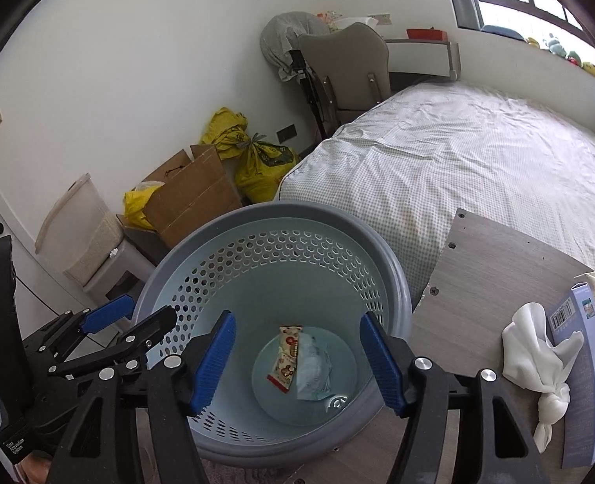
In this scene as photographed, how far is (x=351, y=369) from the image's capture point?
0.342m

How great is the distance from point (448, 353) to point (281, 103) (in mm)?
1611

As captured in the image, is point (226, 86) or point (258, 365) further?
point (226, 86)

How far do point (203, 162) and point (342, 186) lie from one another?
0.651 meters

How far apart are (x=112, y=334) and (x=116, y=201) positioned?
0.707 meters

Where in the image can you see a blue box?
(580, 364)

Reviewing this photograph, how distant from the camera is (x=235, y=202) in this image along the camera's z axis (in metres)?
1.089

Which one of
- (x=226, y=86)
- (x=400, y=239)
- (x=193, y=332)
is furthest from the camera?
(x=226, y=86)

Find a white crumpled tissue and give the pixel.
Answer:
[541, 352]

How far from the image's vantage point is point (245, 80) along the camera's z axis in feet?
3.792

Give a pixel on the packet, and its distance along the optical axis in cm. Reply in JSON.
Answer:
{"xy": [314, 370], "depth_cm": 34.2}

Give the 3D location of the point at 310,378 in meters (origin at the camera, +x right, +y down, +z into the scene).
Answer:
(0.021, 0.215, 0.337)

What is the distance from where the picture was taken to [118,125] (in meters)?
0.786

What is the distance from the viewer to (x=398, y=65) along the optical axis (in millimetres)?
955

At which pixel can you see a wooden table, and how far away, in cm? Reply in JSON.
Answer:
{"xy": [490, 274], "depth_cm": 16.6}

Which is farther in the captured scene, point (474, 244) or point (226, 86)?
point (226, 86)

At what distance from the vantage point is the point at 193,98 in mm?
999

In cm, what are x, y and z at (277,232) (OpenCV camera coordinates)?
(-2.5, -1.1, 29.8)

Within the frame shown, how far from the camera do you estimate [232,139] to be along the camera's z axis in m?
1.119

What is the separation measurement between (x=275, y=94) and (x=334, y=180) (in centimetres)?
119.7

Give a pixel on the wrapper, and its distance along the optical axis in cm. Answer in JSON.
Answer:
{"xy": [288, 354], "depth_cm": 37.3}

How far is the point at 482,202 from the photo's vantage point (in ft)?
1.103
